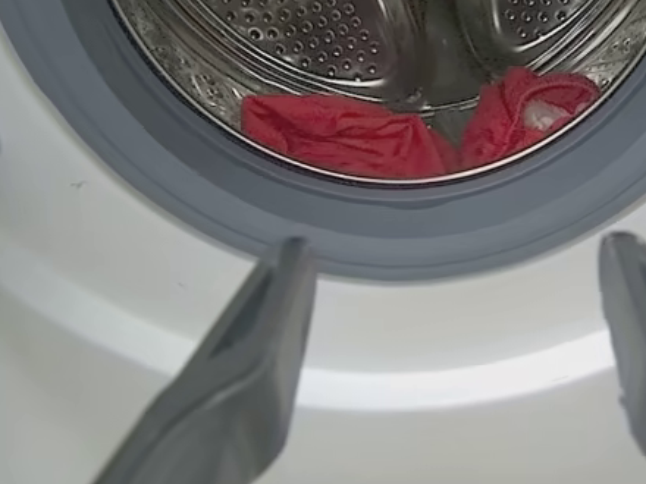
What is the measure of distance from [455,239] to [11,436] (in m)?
0.28

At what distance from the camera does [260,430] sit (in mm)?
95

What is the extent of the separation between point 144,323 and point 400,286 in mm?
142

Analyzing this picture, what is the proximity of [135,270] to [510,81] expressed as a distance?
302 mm

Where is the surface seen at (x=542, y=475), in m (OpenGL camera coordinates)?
(0.143, -0.155, -0.464)

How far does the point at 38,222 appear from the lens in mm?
397

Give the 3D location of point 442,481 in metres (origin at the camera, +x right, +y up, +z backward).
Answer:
(0.078, -0.157, -0.473)

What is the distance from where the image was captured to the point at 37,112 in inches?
14.23

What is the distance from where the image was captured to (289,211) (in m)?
0.40

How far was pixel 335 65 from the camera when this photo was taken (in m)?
0.74

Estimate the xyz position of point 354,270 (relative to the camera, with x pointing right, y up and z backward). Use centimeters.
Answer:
(1.7, -1.6, -39.9)

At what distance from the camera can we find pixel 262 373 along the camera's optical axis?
95 millimetres

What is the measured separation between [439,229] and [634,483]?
23.6 centimetres

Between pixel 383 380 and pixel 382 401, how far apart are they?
0.039 feet

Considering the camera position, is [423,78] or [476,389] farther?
[423,78]

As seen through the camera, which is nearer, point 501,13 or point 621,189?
point 621,189

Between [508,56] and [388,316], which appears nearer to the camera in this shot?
[388,316]

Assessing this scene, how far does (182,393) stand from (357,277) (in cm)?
31.5

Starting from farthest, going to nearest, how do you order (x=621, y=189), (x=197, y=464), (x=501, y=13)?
(x=501, y=13) > (x=621, y=189) > (x=197, y=464)

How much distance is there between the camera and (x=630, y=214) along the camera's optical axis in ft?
1.19

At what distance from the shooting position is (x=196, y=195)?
37.9 cm

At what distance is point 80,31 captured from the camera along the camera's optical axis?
13.43 inches

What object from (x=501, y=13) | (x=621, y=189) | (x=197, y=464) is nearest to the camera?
(x=197, y=464)
